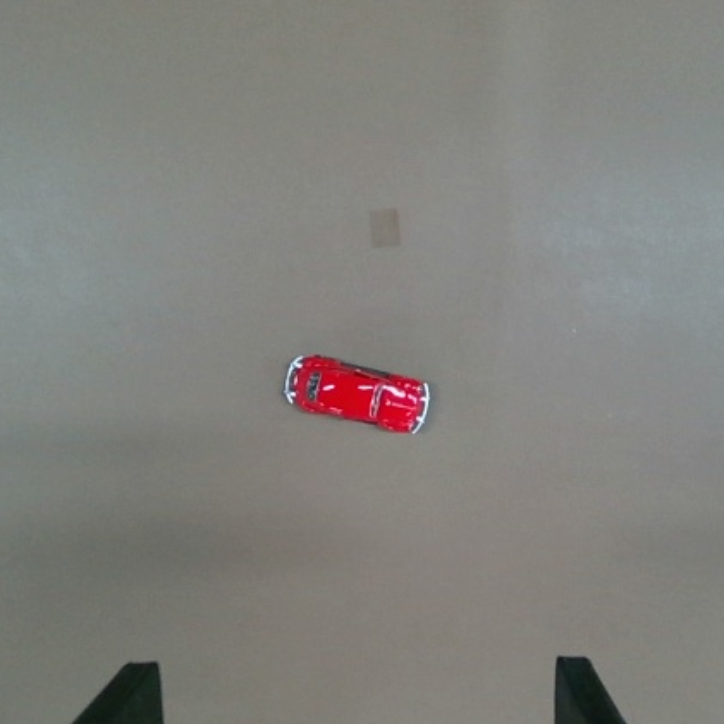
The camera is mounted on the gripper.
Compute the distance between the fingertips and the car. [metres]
0.388 m
